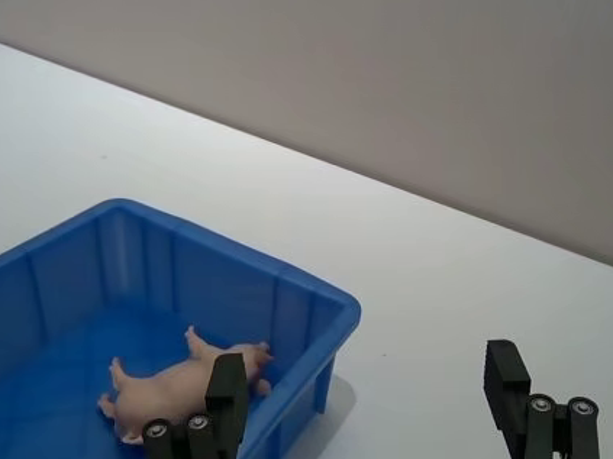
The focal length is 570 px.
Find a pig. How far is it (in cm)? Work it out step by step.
Position in the image: (170, 394)
Edge pixels: (100, 410), (267, 345)
Apparent size = sqrt((267 - 100)^2 + (410 - 345)^2) = 179 px
True size: about 9.6 cm
Depth = focal length * true size / apparent size = 570 * 9.6 / 179 = 30.6 cm
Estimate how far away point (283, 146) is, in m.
0.635
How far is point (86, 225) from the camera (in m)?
0.334
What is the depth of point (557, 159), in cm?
50.6
